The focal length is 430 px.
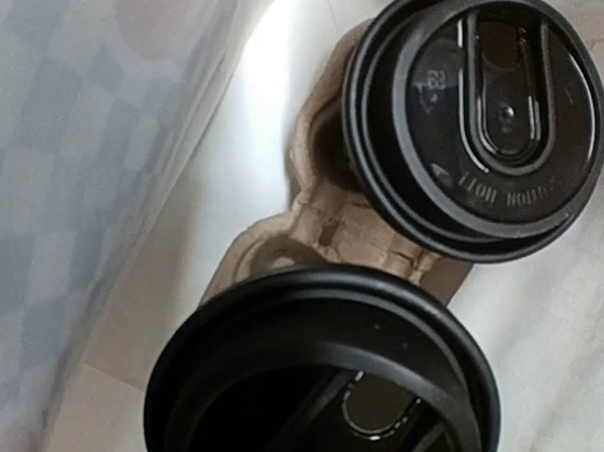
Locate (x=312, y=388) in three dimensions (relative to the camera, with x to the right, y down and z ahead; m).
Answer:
(0.002, 0.032, 0.080)

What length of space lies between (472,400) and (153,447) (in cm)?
7.5

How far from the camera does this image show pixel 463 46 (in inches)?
4.04

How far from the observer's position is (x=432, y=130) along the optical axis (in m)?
0.106

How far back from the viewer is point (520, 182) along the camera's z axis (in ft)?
0.345

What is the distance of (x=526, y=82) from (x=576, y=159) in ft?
0.086

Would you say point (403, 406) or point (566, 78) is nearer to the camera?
point (403, 406)

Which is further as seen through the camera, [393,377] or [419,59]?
[419,59]

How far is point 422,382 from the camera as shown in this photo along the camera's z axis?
2.85 inches

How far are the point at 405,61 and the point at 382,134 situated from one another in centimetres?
2.0

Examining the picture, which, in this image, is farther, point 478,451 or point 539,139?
point 539,139

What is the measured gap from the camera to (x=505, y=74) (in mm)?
105

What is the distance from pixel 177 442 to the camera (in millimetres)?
78

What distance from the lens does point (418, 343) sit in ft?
0.266

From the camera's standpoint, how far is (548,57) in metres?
0.101

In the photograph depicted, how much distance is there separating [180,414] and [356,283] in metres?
0.045

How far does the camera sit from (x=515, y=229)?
0.346 ft

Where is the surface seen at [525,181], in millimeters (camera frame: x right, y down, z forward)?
(60, -13, 105)

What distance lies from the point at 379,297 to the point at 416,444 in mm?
32

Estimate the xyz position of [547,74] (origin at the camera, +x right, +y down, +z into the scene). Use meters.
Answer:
(0.067, -0.043, 0.101)

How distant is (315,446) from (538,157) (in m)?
0.093
